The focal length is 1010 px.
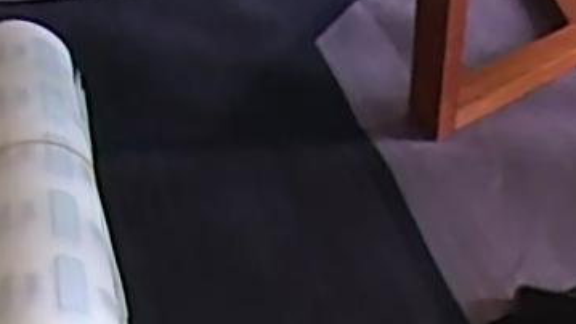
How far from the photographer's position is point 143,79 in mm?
886

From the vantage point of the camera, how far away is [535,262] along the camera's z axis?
0.650 m

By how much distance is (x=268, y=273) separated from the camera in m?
0.655

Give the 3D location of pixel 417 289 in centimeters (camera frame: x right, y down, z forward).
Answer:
(8.4, 8.2, 64.9)

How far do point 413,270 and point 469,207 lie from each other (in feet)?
0.228

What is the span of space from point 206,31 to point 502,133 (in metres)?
0.319

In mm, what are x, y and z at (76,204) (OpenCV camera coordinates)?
(-134, 27, 651)

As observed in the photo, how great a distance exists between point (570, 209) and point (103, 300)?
1.044 feet

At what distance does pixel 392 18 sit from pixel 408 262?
38.1 centimetres

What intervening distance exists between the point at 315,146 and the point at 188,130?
0.334 feet

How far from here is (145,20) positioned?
0.993 metres

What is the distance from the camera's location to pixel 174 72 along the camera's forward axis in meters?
0.897

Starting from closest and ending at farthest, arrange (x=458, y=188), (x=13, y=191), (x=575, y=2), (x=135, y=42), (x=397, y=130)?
(x=13, y=191) < (x=458, y=188) < (x=397, y=130) < (x=135, y=42) < (x=575, y=2)

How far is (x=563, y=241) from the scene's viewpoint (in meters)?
0.662

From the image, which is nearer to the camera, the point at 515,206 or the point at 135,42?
the point at 515,206

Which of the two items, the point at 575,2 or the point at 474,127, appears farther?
the point at 575,2

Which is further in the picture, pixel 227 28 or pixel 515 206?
pixel 227 28

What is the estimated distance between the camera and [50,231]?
24.19 inches

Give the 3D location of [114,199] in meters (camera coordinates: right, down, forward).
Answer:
(-0.120, 0.026, 0.710)

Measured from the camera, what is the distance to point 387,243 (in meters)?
0.679

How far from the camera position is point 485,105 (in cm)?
79.1

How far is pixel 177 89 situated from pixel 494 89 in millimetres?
268

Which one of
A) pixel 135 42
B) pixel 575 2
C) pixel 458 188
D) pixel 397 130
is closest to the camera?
pixel 458 188
